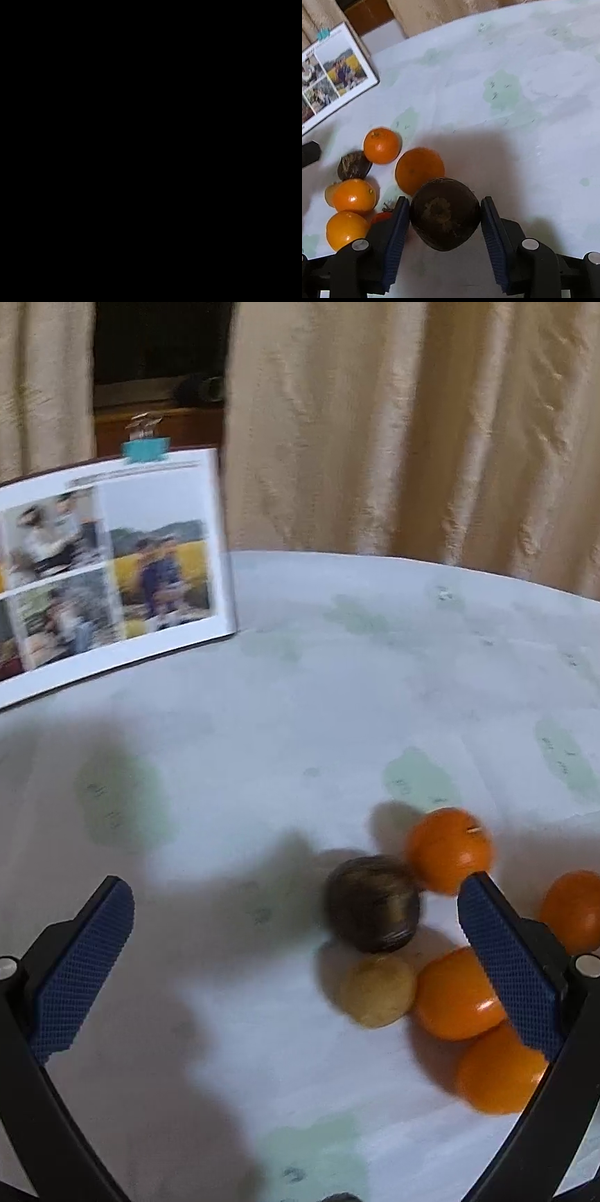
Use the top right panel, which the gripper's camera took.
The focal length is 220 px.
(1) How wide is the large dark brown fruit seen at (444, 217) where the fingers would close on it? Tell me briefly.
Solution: About 3.9 centimetres.
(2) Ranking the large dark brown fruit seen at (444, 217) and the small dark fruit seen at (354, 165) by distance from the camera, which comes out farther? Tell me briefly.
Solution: Probably the small dark fruit.
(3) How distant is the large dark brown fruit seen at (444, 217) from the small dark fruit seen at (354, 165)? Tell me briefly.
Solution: Approximately 14.4 centimetres.
